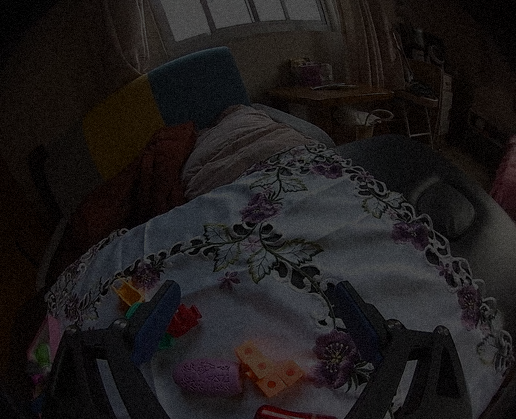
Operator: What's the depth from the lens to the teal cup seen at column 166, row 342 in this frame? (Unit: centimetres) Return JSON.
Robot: {"value_cm": 18.7}
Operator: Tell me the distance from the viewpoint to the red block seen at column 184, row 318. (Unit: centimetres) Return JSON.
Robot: {"value_cm": 18.9}
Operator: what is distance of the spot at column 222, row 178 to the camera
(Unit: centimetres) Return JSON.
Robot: {"value_cm": 45.1}
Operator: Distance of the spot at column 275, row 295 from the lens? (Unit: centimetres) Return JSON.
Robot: {"value_cm": 21.1}
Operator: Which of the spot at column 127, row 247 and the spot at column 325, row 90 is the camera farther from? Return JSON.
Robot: {"value": "spot at column 325, row 90"}
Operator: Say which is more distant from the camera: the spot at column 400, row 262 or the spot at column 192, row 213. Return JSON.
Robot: {"value": "spot at column 192, row 213"}
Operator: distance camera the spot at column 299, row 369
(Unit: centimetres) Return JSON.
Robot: {"value_cm": 13.6}
